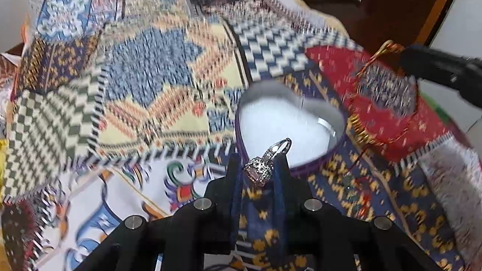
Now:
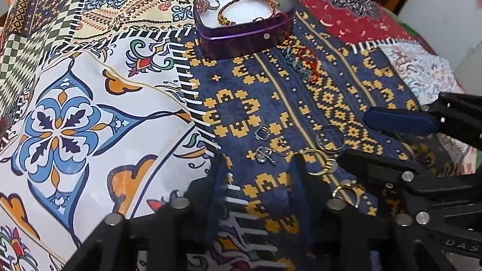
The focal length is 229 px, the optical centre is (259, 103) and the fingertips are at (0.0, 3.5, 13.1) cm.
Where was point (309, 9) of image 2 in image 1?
[353, 113]
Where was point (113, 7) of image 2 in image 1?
[140, 104]
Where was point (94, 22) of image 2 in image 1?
[119, 122]
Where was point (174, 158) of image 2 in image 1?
out of view
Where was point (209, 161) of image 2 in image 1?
out of view
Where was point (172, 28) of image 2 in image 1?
[211, 144]
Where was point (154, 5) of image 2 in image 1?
[187, 108]
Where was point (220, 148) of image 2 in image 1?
out of view
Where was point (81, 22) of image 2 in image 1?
[104, 118]
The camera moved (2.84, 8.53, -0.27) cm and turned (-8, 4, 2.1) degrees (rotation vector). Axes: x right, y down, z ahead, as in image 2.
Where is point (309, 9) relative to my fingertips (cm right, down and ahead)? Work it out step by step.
Match in image 1: (353, 113)
Lens distortion: too large to triangulate
Estimated depth ≈ 25.0 cm
Right of the camera ≈ 5.9 cm
Down from the camera ≈ -11.2 cm
From the fingertips = (right, down, depth) - fingertips = (5.9, -11.2, 25.0) - (0.0, 3.5, 13.1) = (5.9, -14.7, 11.9) cm
Is that point where the fingertips would close? no
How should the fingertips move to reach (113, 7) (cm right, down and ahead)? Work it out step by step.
Match in image 1: (140, 104)
Lens distortion: too large to triangulate
Estimated depth ≈ 20.2 cm
Right of the camera ≈ -16.5 cm
Down from the camera ≈ -10.8 cm
From the fingertips = (right, down, depth) - fingertips = (-16.5, -10.8, 20.2) - (0.0, 3.5, 13.1) = (-16.5, -14.3, 7.1) cm
Is that point where the fingertips would close? no
